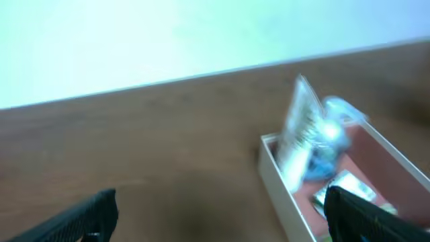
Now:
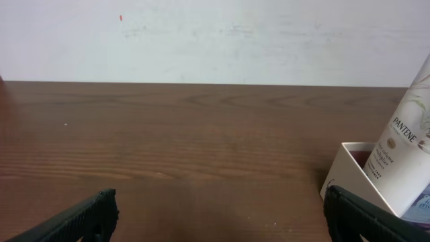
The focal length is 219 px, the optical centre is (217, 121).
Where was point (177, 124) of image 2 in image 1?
[142, 132]
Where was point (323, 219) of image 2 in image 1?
on the gripper
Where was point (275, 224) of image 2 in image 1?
[226, 200]
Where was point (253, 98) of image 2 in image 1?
[205, 90]
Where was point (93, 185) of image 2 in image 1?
hidden
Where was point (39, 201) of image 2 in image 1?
hidden
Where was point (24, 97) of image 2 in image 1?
out of view
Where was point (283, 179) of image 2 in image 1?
[232, 164]
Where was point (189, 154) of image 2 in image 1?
[158, 158]
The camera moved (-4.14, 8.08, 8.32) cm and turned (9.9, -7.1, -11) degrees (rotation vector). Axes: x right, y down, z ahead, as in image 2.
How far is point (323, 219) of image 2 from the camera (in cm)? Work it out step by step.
In image 1: it moves with the camera, so can't triangulate
Estimated depth ≈ 8.4 cm
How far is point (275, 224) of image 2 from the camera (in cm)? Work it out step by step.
In image 1: (226, 200)
Lens distortion: small
With the camera's turn undone = (226, 200) rotated by (-9.9, 7.1, 11) degrees = (235, 250)
Disparity in x = 235 - 275 = -40 px
Pixels from centre = 235 - 217 = 18 px
Depth = (focal length · move right - pixels from centre · move ahead) / disparity = (219 · (-4.14) - 18 · 8.32) / (-40) = (-906.66 - 149.76) / (-40) = -1056.42 / (-40) = 26.4 cm
